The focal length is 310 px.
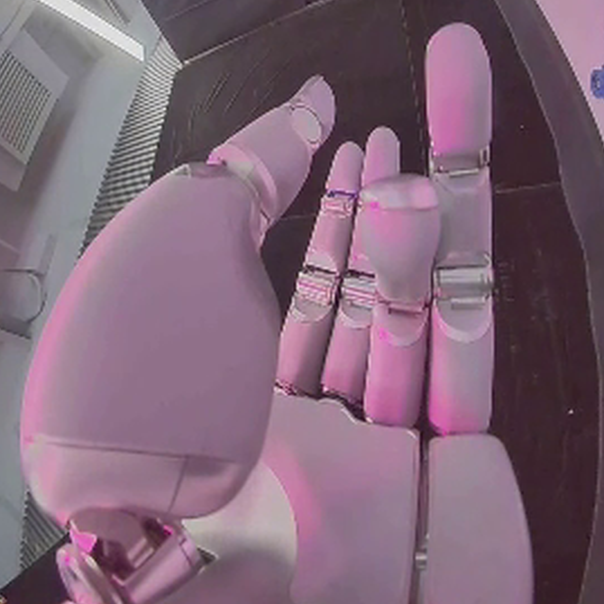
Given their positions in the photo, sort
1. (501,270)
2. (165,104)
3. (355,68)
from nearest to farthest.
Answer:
1. (501,270)
2. (355,68)
3. (165,104)

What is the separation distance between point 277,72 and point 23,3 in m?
1.563

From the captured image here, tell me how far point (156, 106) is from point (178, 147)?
35.4 centimetres

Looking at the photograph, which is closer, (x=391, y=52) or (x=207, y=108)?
(x=391, y=52)

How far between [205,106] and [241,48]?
0.289 meters

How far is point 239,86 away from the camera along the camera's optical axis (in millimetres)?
1122

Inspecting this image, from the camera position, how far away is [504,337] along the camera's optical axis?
0.651m

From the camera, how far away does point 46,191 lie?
147.6cm

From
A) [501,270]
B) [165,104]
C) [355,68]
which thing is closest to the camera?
[501,270]

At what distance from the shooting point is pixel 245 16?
1.096 metres

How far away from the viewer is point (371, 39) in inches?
36.41

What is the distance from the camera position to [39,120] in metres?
1.422

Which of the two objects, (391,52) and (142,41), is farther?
(142,41)

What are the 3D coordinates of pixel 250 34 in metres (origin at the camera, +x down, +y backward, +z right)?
(-0.986, -1.171, -0.220)

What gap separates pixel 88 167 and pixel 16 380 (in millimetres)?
1158

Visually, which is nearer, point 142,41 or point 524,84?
point 524,84

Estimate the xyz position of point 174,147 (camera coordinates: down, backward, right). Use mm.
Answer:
(-544, -1208, -572)

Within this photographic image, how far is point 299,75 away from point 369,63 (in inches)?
10.59

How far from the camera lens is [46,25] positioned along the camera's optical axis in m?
1.242

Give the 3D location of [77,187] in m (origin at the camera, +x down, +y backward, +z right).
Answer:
(-0.528, -1.544, -1.426)

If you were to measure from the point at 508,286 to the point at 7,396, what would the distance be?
7.347ft

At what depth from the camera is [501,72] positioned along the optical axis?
2.415 feet

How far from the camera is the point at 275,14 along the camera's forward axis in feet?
3.595
